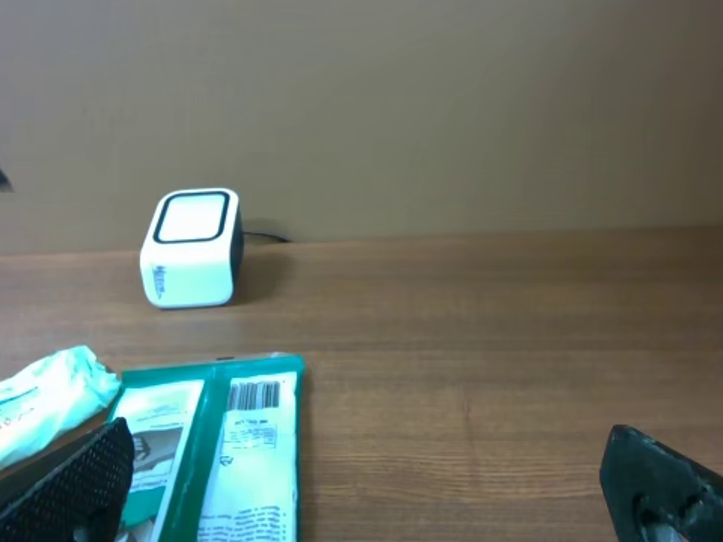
Input: Estimate how much forward motion is left before the fingertips draw even with the green packet. Roughly is fine.
Output: 19 cm.
Input: distance left right from fingers to the pale pouch? Roughly is fine.
Output: 24 cm left.
Input: which way to nudge the arm for the green packet, left or right
Output: Left.
